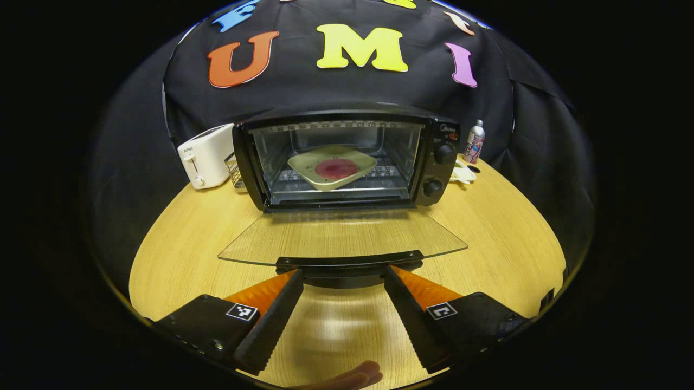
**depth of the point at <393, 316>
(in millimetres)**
About 160 millimetres.

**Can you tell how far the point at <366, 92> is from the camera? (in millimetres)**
About 525 millimetres.

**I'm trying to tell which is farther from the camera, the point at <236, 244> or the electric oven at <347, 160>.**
The electric oven at <347, 160>.

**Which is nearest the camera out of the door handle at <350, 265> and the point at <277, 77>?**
The door handle at <350, 265>.

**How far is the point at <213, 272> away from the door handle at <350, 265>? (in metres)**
About 0.230 metres.

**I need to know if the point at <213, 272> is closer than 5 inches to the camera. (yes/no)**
No.

